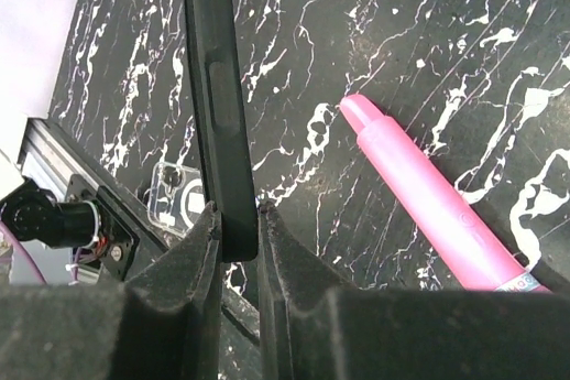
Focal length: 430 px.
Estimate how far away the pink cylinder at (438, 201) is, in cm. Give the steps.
True size: about 3.3 cm
Edges: (415, 223), (453, 188)
Size in the image = sqrt((453 - 415)^2 + (223 - 188)^2) = 52 px
Distance = focal length * true size / size in the image = 430 * 3.3 / 52 = 27.3 cm
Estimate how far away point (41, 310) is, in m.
0.033
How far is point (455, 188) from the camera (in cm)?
29.4
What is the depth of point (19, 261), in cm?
81.0
